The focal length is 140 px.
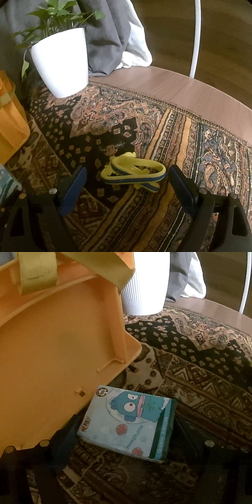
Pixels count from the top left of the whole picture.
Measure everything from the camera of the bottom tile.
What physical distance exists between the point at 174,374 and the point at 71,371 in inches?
4.51

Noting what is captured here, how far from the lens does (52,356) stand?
93 mm

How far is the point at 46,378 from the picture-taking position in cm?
9.8

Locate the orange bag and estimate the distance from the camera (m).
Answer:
(29, 351), 0.075 m

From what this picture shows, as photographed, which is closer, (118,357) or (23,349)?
(23,349)

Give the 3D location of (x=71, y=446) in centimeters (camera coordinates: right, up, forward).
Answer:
(-4.0, -5.0, 8.5)

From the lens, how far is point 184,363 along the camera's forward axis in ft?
0.542

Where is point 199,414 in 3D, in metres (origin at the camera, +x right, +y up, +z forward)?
(0.074, -0.037, 0.119)

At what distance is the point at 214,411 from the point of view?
11.8cm

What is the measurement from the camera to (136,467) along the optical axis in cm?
9.6

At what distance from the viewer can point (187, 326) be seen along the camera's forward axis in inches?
8.90

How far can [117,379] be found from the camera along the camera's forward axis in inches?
6.27

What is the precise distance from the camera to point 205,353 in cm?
17.4

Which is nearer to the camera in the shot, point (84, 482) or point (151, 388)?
point (84, 482)

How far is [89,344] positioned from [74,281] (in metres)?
0.062

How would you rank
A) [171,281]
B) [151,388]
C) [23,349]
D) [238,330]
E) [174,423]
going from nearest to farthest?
[23,349] → [174,423] → [151,388] → [238,330] → [171,281]

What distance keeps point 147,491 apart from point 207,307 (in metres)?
0.430

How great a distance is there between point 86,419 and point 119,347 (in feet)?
0.268
